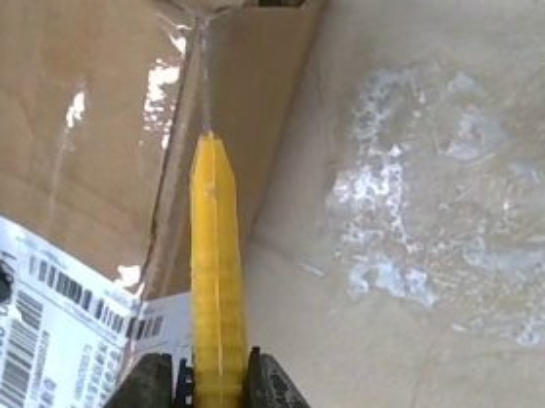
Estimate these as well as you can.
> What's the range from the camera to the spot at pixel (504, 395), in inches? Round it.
about 10 inches
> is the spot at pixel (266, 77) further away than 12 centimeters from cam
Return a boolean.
true
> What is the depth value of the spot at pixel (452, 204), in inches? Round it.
about 9 inches
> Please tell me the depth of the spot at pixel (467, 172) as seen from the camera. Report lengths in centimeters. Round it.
about 23 centimeters
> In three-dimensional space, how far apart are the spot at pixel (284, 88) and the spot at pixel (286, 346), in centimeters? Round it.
about 10 centimeters
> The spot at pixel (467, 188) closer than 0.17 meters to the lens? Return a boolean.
false
